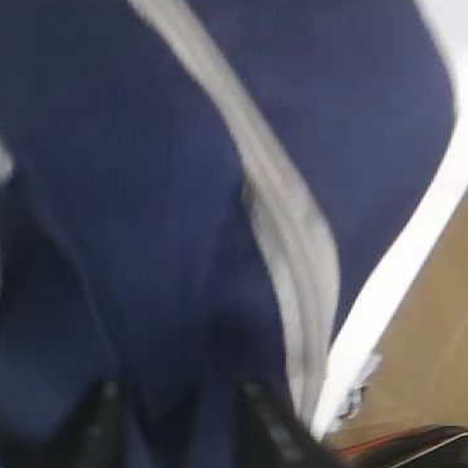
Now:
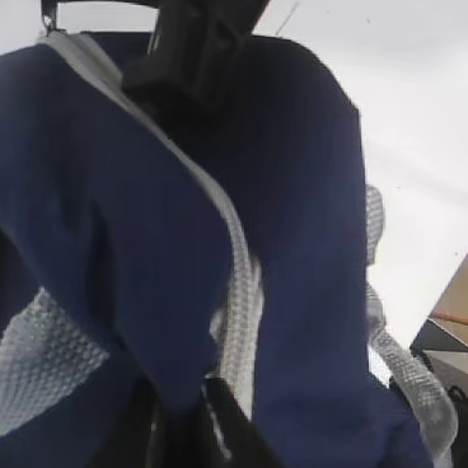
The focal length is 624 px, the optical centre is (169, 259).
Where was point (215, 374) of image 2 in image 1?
moved
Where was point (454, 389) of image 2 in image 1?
out of view
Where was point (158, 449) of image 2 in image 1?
on the gripper
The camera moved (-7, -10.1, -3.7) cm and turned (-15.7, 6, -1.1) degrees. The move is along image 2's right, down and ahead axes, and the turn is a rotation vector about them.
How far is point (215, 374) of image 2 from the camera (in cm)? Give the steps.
Same point in image 1: it moved, so can't triangulate
Estimated depth ≈ 12.1 cm
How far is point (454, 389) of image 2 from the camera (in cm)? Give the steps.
Same point in image 1: out of view, so can't triangulate
Estimated depth ≈ 89.2 cm
